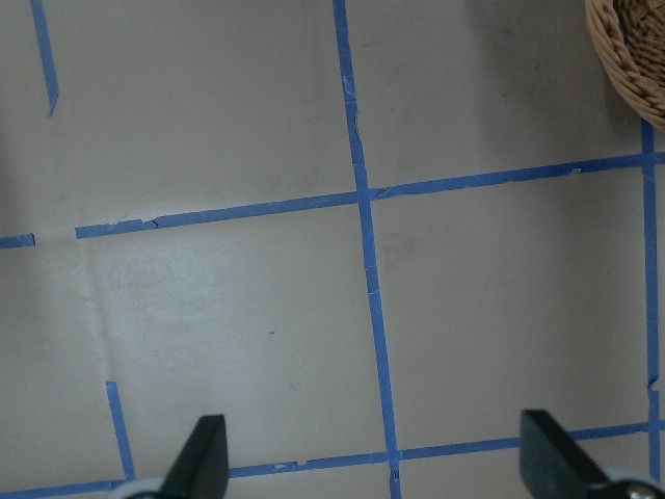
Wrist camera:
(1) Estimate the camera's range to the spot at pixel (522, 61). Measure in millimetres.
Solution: Roughly 386 mm.
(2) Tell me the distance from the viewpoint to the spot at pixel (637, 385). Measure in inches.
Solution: Estimated at 17 in.
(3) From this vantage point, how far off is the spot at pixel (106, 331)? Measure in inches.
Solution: About 17 in.
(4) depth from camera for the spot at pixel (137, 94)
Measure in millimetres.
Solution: I'd estimate 396 mm.
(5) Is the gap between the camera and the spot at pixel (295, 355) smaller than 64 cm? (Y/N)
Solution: Y
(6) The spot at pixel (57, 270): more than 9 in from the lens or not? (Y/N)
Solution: Y
